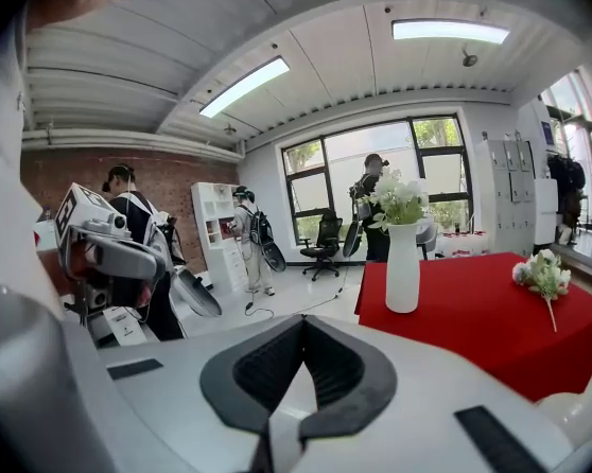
**Question:** Compare the vase located at (402,267) with the surface at (331,216): which one is closer to the camera?
**Answer:** the vase located at (402,267)

**Question:** Which lies at the greater depth: the surface at (258,318) or the surface at (395,210)?
**Answer:** the surface at (258,318)

**Question:** From this vantage point, how far off is the surface at (223,244)?
**Answer:** approx. 2.73 m

**Question:** distance from the surface at (357,275) to the vase located at (402,267)?
**Answer:** approx. 2.30 m

**Question:** The surface at (357,275) is how far from the camera?
**Answer:** approx. 2.45 m

**Question:** How far does the surface at (223,244) sit from the surface at (258,318)?
**Answer:** approx. 1.52 m

